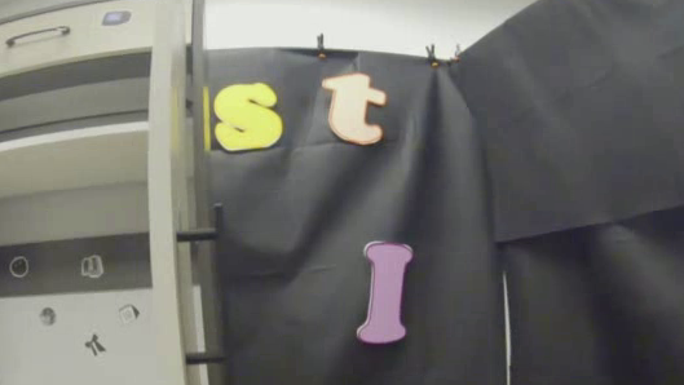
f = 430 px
Question: Compute the depth of pixel x=226, y=4 in camera coordinates. (in cm) Roughly is fine. Reply in plain English.
Answer: Seen from the camera, pixel x=226, y=4 lies at a depth of 127 centimeters.

Question: How far is pixel x=31, y=319 from where the picture was taken? (in cm) Roughly is fine. Reply in plain English.
Answer: Looking through the camera, pixel x=31, y=319 is about 61 centimeters away.

Question: Roughly how far is pixel x=310, y=379 from pixel x=220, y=173 in the actual scene? (in cm) Roughly is fine. Reply in plain English.
Answer: Straight-line distance, pixel x=310, y=379 to pixel x=220, y=173: 65 centimeters.

Question: What's the spatial distance between pixel x=226, y=4 and pixel x=587, y=246? (in cm) Roughly is fine. Reply in plain English.
Answer: Measured point to point, pixel x=226, y=4 and pixel x=587, y=246 are 133 centimeters apart.

Question: How far does the camera sit from pixel x=351, y=318? (in cm) Roughly is fine. Reply in plain English.
Answer: The scene depth at pixel x=351, y=318 is 100 centimeters.

Question: how far is pixel x=475, y=302 from pixel x=351, y=318 in real life
(in cm) Roughly is fine. Reply in plain English.
Answer: The straight-line distance between pixel x=351, y=318 and pixel x=475, y=302 is 35 centimeters.

Question: Which is closer to the camera if you compare pixel x=475, y=302 and pixel x=587, y=246? Reply in plain English.
Answer: Of pixel x=587, y=246 and pixel x=475, y=302, the one nearer the lens is pixel x=587, y=246.

Question: How far does pixel x=220, y=173 lie from the point of view of this shot? (in cm) Roughly is fine. Reply in plain English.
Answer: The camera sees pixel x=220, y=173 at a depth of 104 centimeters.

